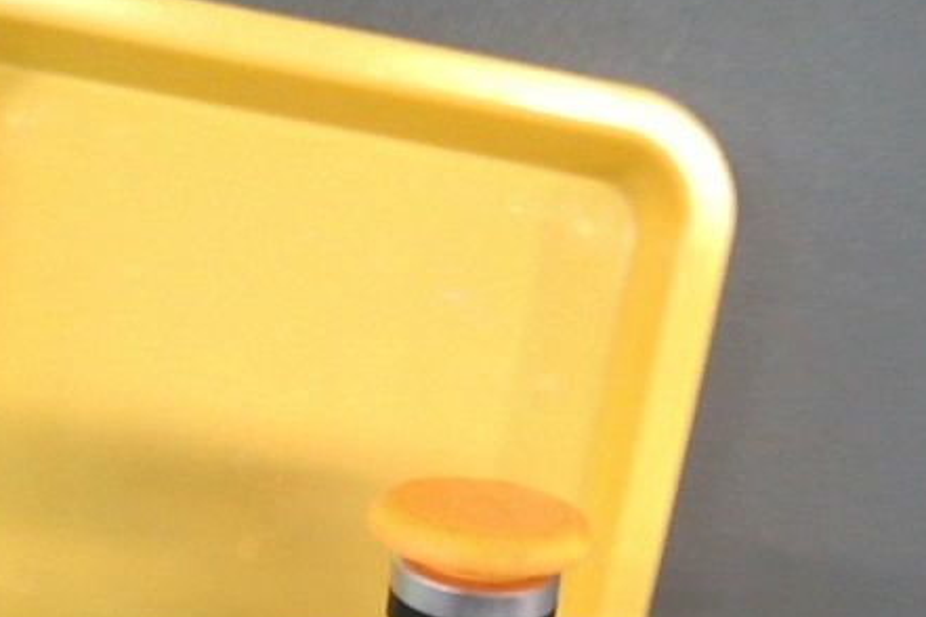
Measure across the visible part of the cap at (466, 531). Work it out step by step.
Actual span ≈ 3.6 cm
Endpoints: (371, 515), (590, 552)
Span in the image = sqrt((590 - 371)^2 + (552 - 515)^2) = 222 px
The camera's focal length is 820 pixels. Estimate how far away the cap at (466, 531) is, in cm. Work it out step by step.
Depth = focal length * actual span / span in the image = 820 * 3.6 / 222 = 13.3 cm
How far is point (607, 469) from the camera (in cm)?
26.4
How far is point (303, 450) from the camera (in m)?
0.273
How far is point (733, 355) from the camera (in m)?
0.274
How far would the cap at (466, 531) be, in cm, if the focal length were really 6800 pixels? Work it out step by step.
Depth = focal length * actual span / span in the image = 6800 * 3.6 / 222 = 110.3 cm
